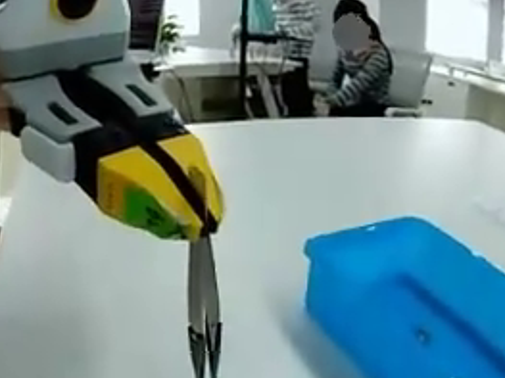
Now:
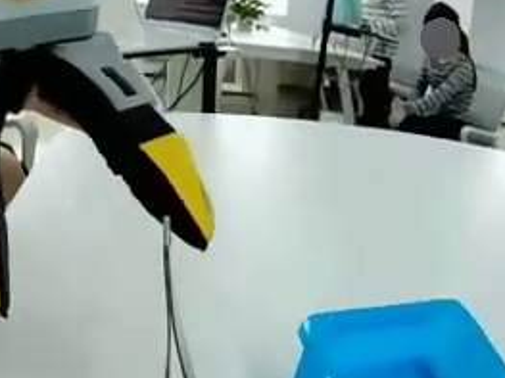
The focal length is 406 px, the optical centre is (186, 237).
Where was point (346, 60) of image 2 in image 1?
[266, 66]
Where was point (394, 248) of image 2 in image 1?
[352, 202]
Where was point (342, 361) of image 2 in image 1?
[344, 269]
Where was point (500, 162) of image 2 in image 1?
[430, 126]
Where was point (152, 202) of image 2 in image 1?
moved
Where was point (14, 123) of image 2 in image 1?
out of view
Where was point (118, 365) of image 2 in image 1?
[156, 321]
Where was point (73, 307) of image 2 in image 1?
[99, 288]
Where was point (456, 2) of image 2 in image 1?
out of view
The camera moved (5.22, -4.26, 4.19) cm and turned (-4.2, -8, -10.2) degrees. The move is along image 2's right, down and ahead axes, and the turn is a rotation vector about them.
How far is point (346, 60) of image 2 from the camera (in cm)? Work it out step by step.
In image 1: (266, 66)
Lens distortion: too large to triangulate
Depth by eye: about 195.0 cm
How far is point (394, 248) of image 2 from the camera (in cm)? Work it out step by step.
In image 1: (352, 202)
Lens distortion: too large to triangulate
Depth by eye: about 36.7 cm
